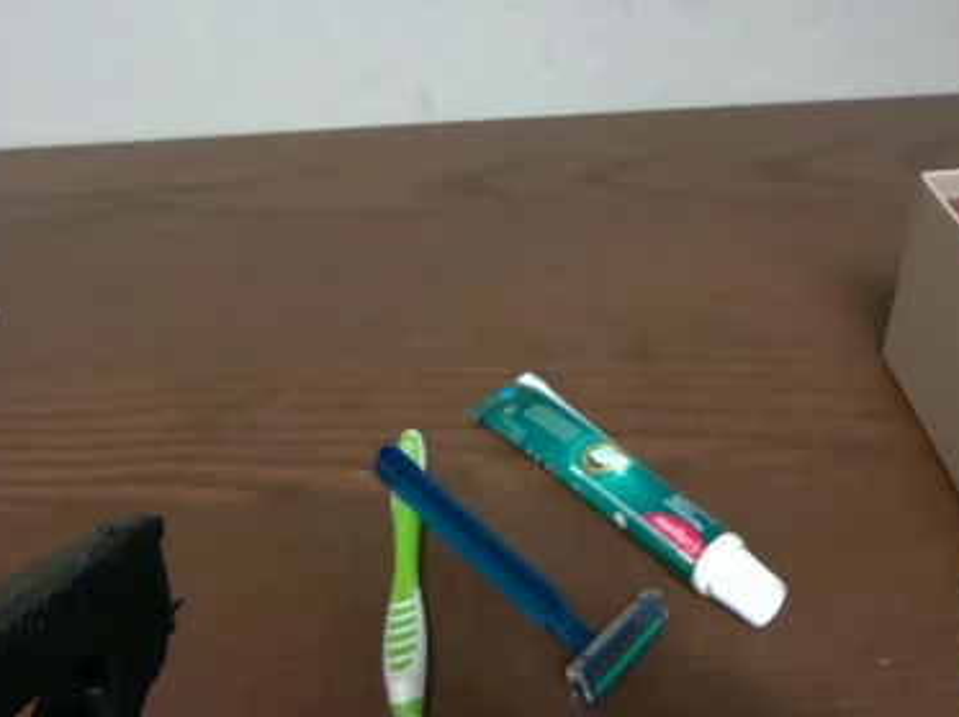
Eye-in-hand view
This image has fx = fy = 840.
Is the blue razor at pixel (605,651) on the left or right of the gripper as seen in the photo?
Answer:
The answer is right.
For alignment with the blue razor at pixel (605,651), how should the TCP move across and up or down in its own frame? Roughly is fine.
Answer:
You'd move 1 in right and 6 in down.
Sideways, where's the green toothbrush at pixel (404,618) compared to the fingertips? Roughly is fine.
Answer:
It's 2 in left.
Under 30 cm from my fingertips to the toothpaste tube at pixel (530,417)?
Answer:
Yes.
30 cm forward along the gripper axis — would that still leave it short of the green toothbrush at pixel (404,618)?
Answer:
No.
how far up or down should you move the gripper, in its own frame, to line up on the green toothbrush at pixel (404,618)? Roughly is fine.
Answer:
Shift 5 in down.
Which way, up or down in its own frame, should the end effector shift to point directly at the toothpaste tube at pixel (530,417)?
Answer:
Go down.
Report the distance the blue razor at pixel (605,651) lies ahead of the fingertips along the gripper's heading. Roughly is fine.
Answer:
Roughly 4 in.
